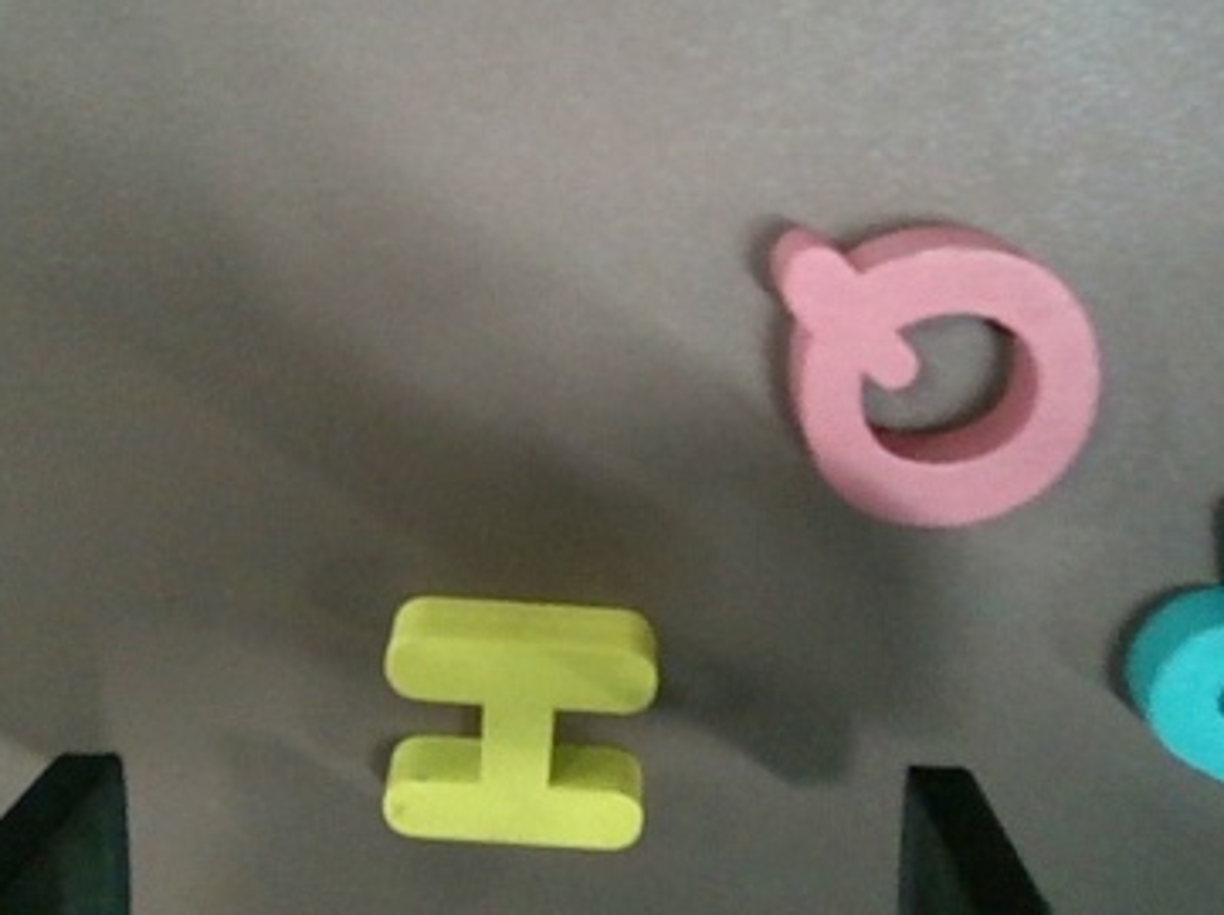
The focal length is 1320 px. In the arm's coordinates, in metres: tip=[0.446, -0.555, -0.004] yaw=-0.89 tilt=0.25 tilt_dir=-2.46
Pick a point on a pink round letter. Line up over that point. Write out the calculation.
Pink round letter: pixel (856, 303)
Where the gripper would land: (518, 829)
Error right in the image ≈ 0.038 m
Error up in the image ≈ 0.071 m
Image right, in the arm's axes = (cos(yaw), sin(yaw)) = (cos(-0.89), sin(-0.89)) = (0.629, -0.777)
Image up, in the arm's axes = (-sin(yaw), cos(yaw)) = (0.777, 0.629)
Move = error right × image right + error up × image up = 0.038 × (0.629, -0.777) + 0.071 × (0.777, 0.629) = (0.079, 0.015) m
Goal = tip + move = (0.446, -0.555) + (0.079, 0.015) = (0.525, -0.540) m
Length of the move = √(0.079² + 0.015²) = 0.080 m
Lined up to begin with (within 0.02 m)? 0.080 ≥ 0.02, so no
